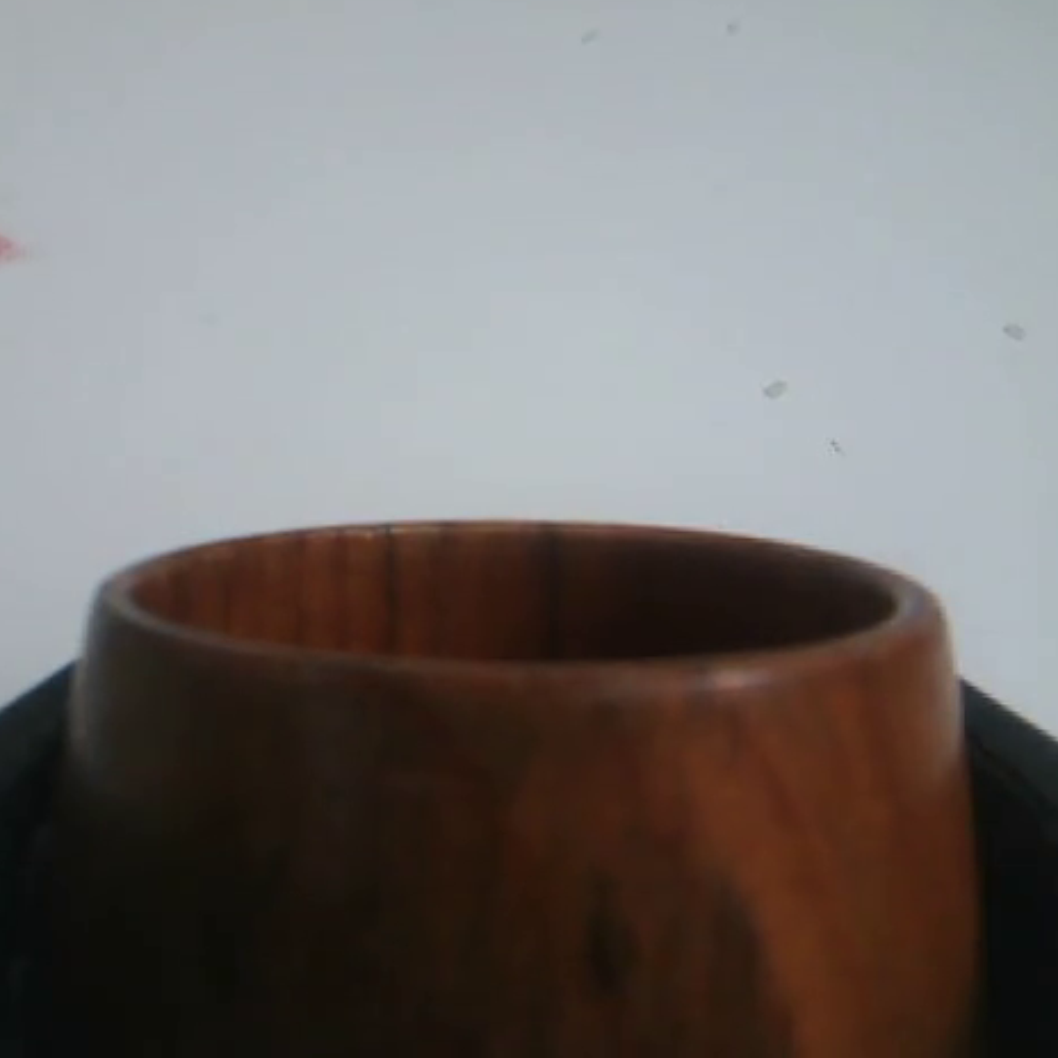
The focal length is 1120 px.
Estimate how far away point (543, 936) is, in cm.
6.6
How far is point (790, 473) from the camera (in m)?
0.212
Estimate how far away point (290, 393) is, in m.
0.207
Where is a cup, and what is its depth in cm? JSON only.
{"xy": [514, 762], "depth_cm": 6.7}
